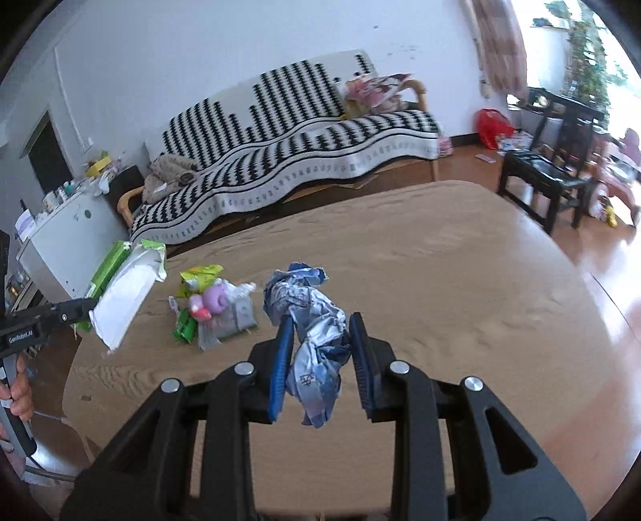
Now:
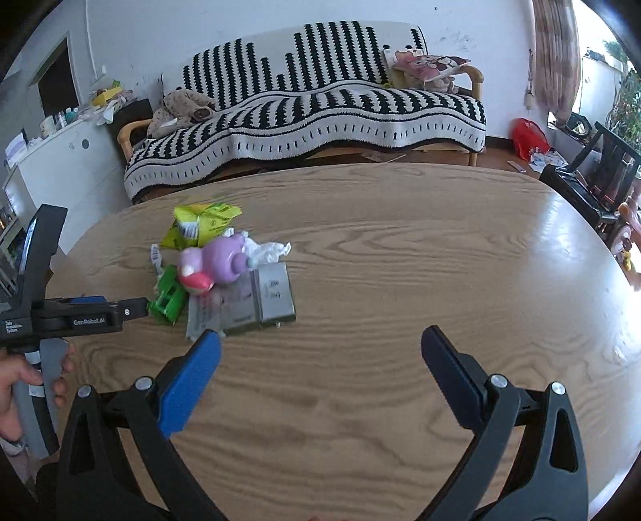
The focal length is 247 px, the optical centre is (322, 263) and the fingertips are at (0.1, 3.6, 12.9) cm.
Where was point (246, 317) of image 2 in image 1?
[230, 330]
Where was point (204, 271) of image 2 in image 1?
[204, 308]
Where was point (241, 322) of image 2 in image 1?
[228, 333]
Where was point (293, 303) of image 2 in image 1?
[255, 317]
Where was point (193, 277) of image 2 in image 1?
[198, 312]
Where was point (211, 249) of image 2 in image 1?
[206, 294]
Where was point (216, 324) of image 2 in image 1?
[215, 337]
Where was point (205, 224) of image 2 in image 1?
[201, 279]
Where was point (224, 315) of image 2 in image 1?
[219, 331]
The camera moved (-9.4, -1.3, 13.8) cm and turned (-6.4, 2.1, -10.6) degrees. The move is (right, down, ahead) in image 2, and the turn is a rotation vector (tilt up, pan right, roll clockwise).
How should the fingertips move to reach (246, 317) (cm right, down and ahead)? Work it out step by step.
Match in image 1: (230, 330)
Lens distortion: too large to triangulate
Estimated depth ~ 19.9 cm
Right of the camera ~ -6.5 cm
Down from the camera ~ 4.6 cm
Offset = (right, down, depth) - fingertips = (-6.5, 4.6, 19.9) - (0.1, 3.6, 12.9) = (-6.6, 1.0, 7.0) cm
Between the fingers? no
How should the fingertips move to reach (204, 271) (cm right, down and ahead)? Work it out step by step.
Match in image 1: (204, 308)
Lens distortion: too large to triangulate
Estimated depth ~ 20.3 cm
Right of the camera ~ -10.6 cm
Down from the camera ~ 0.8 cm
Offset = (right, down, depth) - fingertips = (-10.6, 0.8, 20.3) - (0.1, 3.6, 12.9) = (-10.7, -2.8, 7.4) cm
Between the fingers? no
